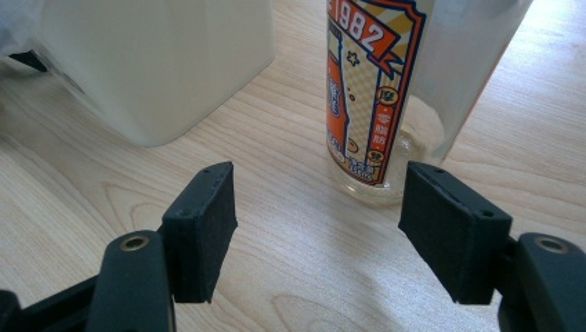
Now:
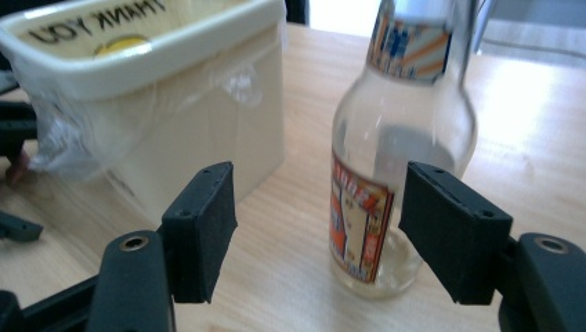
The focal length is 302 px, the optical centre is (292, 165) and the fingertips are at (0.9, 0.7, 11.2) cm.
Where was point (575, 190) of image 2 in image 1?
out of view
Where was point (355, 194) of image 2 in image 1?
[363, 34]
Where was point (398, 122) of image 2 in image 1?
out of view
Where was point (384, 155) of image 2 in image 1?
out of view
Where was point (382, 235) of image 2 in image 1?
[398, 106]
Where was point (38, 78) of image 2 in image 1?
out of view
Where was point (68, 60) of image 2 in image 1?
out of view
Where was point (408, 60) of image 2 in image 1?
out of view
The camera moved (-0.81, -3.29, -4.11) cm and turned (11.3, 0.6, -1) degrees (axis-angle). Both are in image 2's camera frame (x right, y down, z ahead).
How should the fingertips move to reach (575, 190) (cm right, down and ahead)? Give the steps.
Match in image 1: out of view, so can't triangulate
Depth by eye ≈ 24.7 cm
Right of the camera ≈ 23.4 cm
Down from the camera ≈ 2.0 cm
Offset = (right, down, depth) − fingertips = (23.4, 2.0, 24.7) − (0.9, 0.7, 11.2) = (22.5, 1.3, 13.5) cm
Between the fingers? no
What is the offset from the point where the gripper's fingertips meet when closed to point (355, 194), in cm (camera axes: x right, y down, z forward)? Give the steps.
Match in image 1: (363, 34)
Lens distortion: small
Without the rotation = (363, 34) rotated by (-11.3, -0.6, 1) degrees = (357, 101)
Disparity in y = 101 − 194 = -93 px
Pixels from centre = 101 − 165 = -64 px
Depth = (focal length × move down − pixels from centre × move ahead) / disparity = (302 × (-3.29) − (-64) × (-4.11)) / (-93) = (-993.58 − 263.04) / (-93) = -1256.62 / (-93) = 13.5 cm
Right of the camera = (x − centre x) × depth / focal length = (355 − 292) × 13.5 / 302 = 2.8 cm
Down from the camera = (y − centre y) × depth / focal length = (194 − 165) × 13.5 / 302 = 1.3 cm
Offset = (right, down, depth) − fingertips = (2.8, 1.3, 13.5) − (0.9, 0.7, 11.2) = (1.9, 0.6, 2.3) cm
Between the fingers? no
